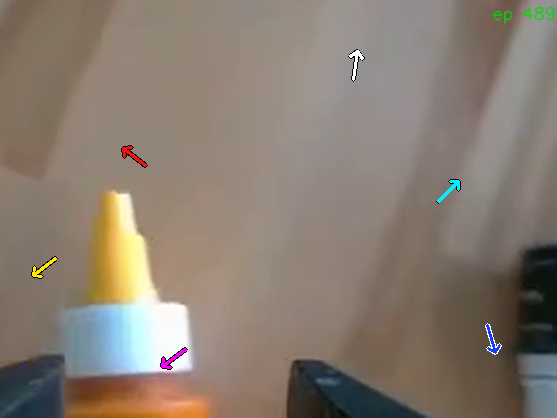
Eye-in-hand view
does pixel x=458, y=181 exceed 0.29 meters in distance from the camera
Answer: No.
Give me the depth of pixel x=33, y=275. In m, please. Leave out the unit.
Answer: 0.172
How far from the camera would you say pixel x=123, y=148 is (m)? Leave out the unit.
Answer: 0.182
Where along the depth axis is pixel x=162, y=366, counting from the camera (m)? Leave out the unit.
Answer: 0.142
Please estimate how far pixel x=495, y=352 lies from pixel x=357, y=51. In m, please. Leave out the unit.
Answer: 0.078
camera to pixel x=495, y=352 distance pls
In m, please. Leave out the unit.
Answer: 0.180
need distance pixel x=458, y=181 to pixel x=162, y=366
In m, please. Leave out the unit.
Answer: 0.086
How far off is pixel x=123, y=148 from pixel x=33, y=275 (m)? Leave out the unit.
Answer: 0.038
